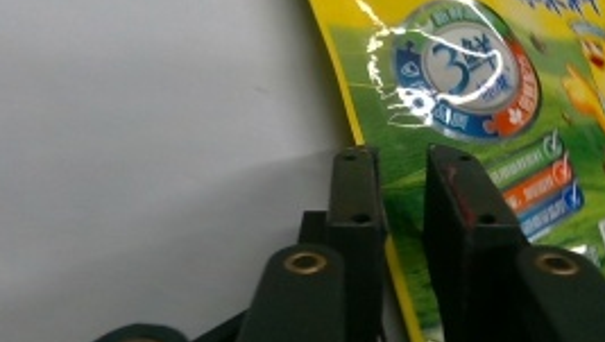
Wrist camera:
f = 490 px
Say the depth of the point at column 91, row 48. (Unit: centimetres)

Its depth is about 11.0 cm.

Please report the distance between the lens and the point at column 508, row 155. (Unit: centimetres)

Its depth is about 11.3 cm.

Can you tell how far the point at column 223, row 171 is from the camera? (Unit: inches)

4.4 in, roughly.

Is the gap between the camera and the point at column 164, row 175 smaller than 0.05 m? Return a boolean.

False

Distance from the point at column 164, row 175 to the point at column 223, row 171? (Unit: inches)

I get 0.5 in.

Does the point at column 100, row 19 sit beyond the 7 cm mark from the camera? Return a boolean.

True

